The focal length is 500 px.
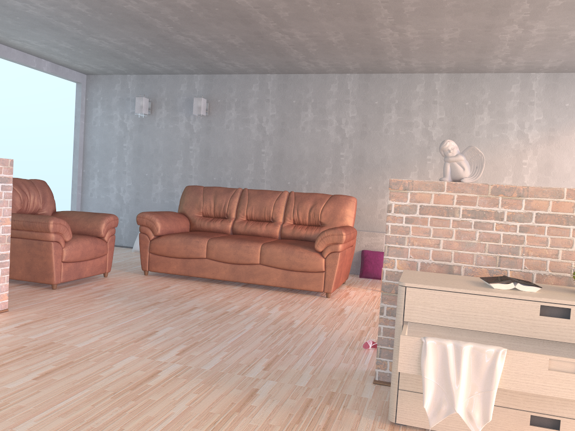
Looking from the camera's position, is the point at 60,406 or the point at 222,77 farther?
the point at 222,77

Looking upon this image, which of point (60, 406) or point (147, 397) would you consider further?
point (147, 397)

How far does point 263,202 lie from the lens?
549 centimetres

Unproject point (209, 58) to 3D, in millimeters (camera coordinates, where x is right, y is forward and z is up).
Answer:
(-925, 5878, 1859)

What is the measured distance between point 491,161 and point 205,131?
12.0 feet

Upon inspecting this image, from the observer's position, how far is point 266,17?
172 inches

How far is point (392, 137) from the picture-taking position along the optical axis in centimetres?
607

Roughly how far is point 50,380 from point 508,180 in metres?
5.11

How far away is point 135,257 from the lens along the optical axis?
6328 mm

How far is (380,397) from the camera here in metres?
2.39

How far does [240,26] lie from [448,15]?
6.10 feet

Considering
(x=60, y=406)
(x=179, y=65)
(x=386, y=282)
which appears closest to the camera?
(x=60, y=406)

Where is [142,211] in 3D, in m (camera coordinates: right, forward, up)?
(-2.07, 7.09, 0.06)

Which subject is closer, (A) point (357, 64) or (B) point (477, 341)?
(B) point (477, 341)

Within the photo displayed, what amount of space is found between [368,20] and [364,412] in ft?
10.9

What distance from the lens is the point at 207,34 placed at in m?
4.97

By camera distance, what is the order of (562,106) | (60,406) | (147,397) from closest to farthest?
(60,406) → (147,397) → (562,106)

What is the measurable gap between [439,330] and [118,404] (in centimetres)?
142

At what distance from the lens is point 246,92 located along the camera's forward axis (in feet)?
21.6

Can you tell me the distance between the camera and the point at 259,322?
3603 mm

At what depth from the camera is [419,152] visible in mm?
5990

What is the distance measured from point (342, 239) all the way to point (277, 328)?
4.32 ft

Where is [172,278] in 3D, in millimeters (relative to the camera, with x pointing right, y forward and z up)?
(-1174, 5089, -640)
